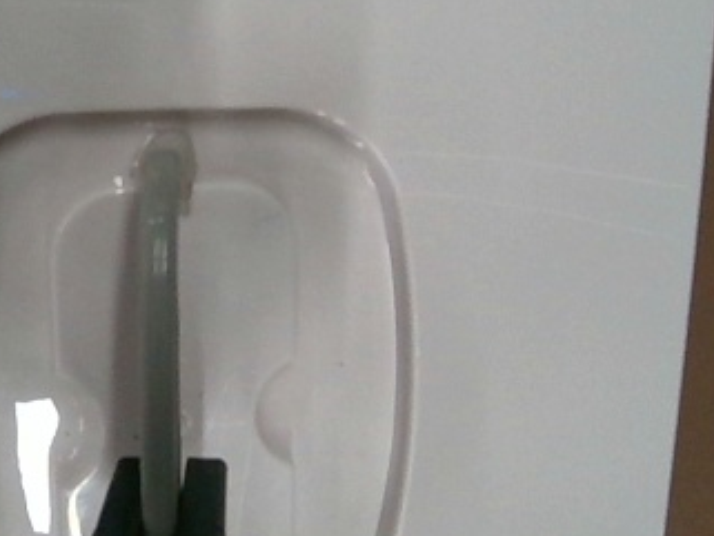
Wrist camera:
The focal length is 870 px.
<question>Compute the depth of the spot at 132,50 in camera coordinates. Answer in centimeters. No need to be exact. Reply in plain English.</question>
<answer>18 centimeters, roughly.</answer>
<question>am i right that the spot at 465,430 is further from camera than the spot at 70,154
True or false?</question>
<answer>true</answer>
<question>How far is the spot at 254,519 from the spot at 301,254 in centimeters? No need to be exact. Reply in plain English.</question>
<answer>7 centimeters or so.</answer>
<question>Distance of the spot at 301,254 from camera < 47 centimeters? True or false?</question>
<answer>true</answer>
<question>How much distance separates the camera from the spot at 290,499 in centimeters? No need to be exact. Reply in plain English.</question>
<answer>Close to 22 centimeters.</answer>
<question>Can you estimate how far the spot at 132,50 is from the spot at 70,154 in centimeters? No need to be exact. Reply in plain English.</question>
<answer>Around 3 centimeters.</answer>
